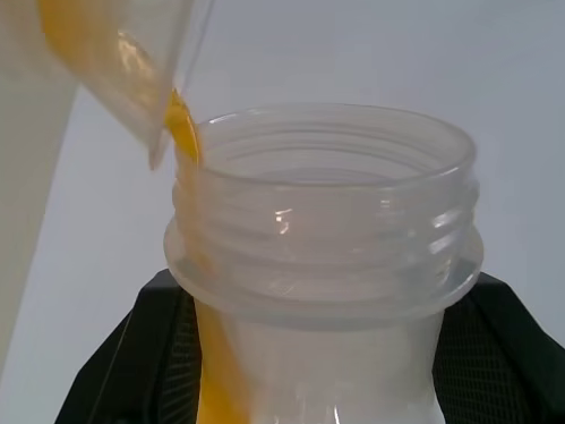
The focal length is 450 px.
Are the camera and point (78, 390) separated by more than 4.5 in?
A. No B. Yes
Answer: A
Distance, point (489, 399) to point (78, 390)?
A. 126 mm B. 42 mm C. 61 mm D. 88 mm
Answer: C
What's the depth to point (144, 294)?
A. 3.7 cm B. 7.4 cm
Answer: B
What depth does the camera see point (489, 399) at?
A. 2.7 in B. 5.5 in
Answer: A
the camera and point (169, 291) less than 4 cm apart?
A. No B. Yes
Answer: A
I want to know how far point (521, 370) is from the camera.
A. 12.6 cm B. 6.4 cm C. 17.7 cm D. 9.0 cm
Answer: B
